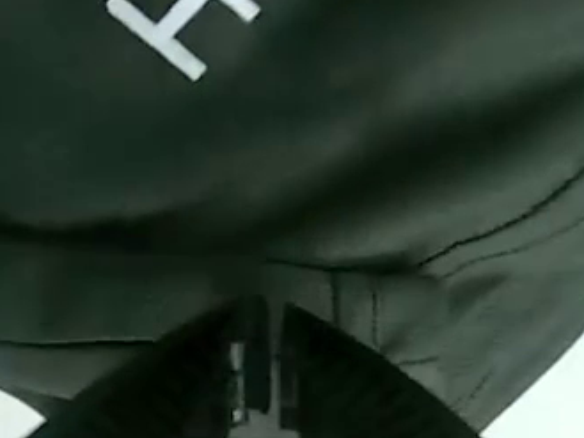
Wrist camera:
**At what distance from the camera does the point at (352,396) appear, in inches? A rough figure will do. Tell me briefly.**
Looking through the camera, the point at (352,396) is about 4 in away.

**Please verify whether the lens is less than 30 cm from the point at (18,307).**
Yes

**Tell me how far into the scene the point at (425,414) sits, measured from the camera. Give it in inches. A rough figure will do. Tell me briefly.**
From the lens, the point at (425,414) is about 4 in away.

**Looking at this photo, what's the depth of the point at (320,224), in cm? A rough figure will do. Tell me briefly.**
From the viewpoint of this photo, the point at (320,224) is 15 cm away.

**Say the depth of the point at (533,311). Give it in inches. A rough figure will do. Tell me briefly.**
The distance from the camera to the point at (533,311) is 6 in.

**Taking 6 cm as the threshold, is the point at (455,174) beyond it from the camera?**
Yes

